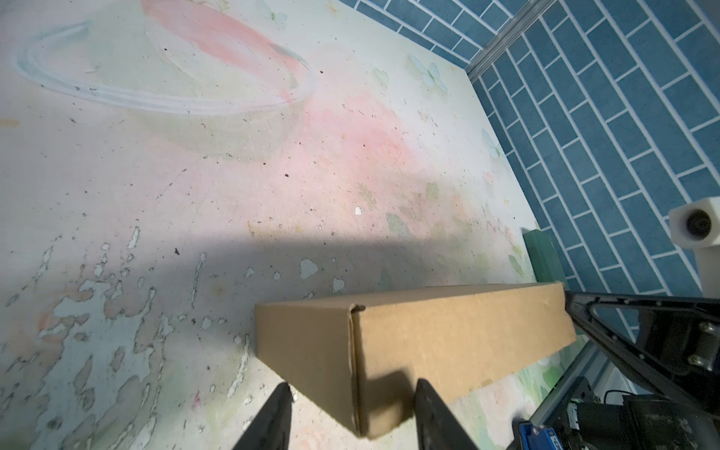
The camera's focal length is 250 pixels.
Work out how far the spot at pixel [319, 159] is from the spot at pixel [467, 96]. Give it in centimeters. approximately 56.9 centimetres
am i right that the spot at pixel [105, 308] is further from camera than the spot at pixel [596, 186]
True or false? false
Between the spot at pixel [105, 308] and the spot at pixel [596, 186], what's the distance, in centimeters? approximately 85.5 centimetres
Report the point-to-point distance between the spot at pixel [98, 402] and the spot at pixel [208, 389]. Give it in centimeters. approximately 5.8 centimetres
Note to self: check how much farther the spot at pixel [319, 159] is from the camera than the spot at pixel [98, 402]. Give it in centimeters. approximately 15.9 centimetres
